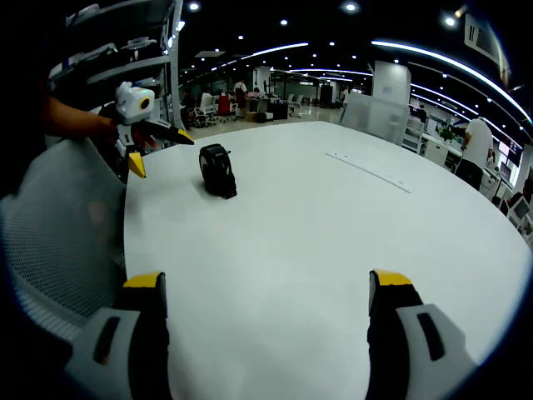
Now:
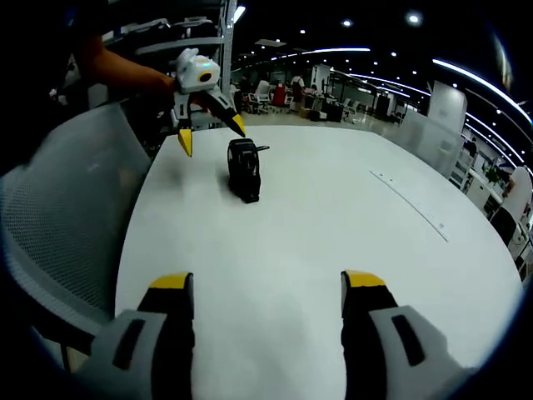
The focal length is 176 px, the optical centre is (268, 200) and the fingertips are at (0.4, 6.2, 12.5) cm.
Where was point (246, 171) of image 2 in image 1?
[221, 170]
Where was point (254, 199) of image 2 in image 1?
[233, 194]
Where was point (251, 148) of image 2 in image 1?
[222, 151]
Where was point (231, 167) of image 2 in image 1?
[204, 171]
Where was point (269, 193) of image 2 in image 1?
[243, 188]
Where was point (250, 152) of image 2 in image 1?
[221, 153]
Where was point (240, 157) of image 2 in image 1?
[214, 160]
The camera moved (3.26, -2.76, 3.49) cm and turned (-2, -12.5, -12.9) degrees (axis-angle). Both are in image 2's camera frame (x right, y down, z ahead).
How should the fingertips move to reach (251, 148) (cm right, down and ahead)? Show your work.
Match in image 1: (222, 151)
Lens distortion: too large to triangulate
Estimated depth: about 28.4 cm
Right of the camera: about -2.8 cm
Down from the camera: about -8.6 cm
Offset = (right, down, depth) - fingertips = (-2.8, -8.6, 28.4) - (0.4, 6.2, 12.5) = (-3.2, -14.8, 15.9) cm
If I closed now, would that point be between the fingertips? no
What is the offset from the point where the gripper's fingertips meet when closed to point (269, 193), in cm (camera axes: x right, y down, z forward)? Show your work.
Match in image 1: (243, 188)
Lens distortion: small
Corrected for the turn = (243, 188) rotated by (2, 12.5, 12.9) degrees = (285, 181)
Shift in x = 285 - 269 = 16 px
Pixels from centre = 285 - 268 = 17 px
Depth = (focal length * move right - pixels from centre * move ahead) / shift = (176 * 3.26 - 17 * 3.49) / 16 = (573.76 - 59.33) / 16 = 514.43 / 16 = 32.2 cm
Right of the camera = (x - centre x) * depth / focal length = (269 - 268) * 32.2 / 176 = 0.2 cm
Down from the camera = (y - centre y) * depth / focal length = (193 - 200) * 32.2 / 176 = -1.3 cm
Offset = (right, down, depth) - fingertips = (0.2, -1.3, 32.2) - (0.4, 6.2, 12.5) = (-0.2, -7.5, 19.7) cm
If I closed now, would that point be between the fingertips? no
